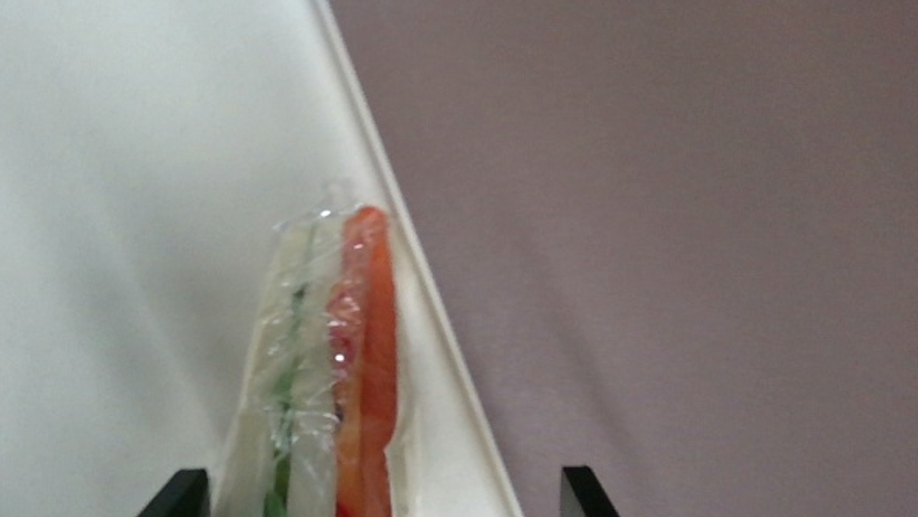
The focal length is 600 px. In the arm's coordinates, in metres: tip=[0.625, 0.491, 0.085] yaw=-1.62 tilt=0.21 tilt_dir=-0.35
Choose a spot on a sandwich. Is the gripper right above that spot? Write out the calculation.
Sandwich: pixel (315, 430)
Where the gripper would land: (391, 458)
Offset right in the image ≈ -0.021 m
Offset up in the image ≈ 0.010 m
Image right, in the arm's axes = (cos(yaw), sin(yaw)) = (cos(-1.62), sin(-1.62)) = (-0.049, -0.999)
Image up, in the arm's axes = (-sin(yaw), cos(yaw)) = (0.999, -0.049)
Move = offset right * image right + offset up * image up = -0.021 * (-0.049, -0.999) + 0.010 * (0.999, -0.049) = (0.011, 0.020) m
Goal = tip + move = (0.625, 0.491) + (0.011, 0.020) = (0.636, 0.511) m
Distance to move = sqrt(0.011^2 + 0.020^2) = 0.023 m
Lined up (within 0.02 m)? 0.023 >= 0.02, so no
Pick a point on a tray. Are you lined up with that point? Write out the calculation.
Tray: pixel (82, 205)
Where the gripper would land: (391, 458)
Offset right in the image ≈ -0.126 m
Offset up in the image ≈ 0.089 m
Image right, in the arm's axes = (cos(yaw), sin(yaw)) = (cos(-1.62), sin(-1.62)) = (-0.049, -0.999)
Image up, in the arm's axes = (-sin(yaw), cos(yaw)) = (0.999, -0.049)
Move = offset right * image right + offset up * image up = -0.126 * (-0.049, -0.999) + 0.089 * (0.999, -0.049) = (0.095, 0.122) m
Goal = tip + move = (0.625, 0.491) + (0.095, 0.122) = (0.720, 0.613) m
Distance to move = sqrt(0.095^2 + 0.122^2) = 0.155 m
Lined up (within 0.02 m)? 0.155 >= 0.02, so no
